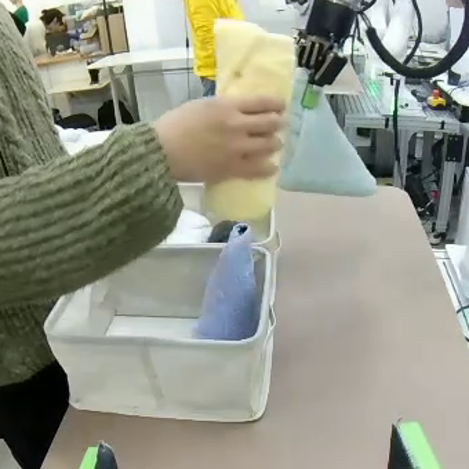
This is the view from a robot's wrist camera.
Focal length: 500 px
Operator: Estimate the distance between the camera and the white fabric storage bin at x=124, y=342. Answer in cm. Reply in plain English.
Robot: The camera is 59.2 cm from the white fabric storage bin at x=124, y=342.
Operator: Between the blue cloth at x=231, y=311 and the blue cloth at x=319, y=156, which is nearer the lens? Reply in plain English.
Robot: The blue cloth at x=231, y=311 is closer to the camera.
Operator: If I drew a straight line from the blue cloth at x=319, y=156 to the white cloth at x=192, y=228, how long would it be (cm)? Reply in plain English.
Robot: About 29.2 cm.
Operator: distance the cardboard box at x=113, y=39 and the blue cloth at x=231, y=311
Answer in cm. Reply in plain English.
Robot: I'd say 426.7 cm.
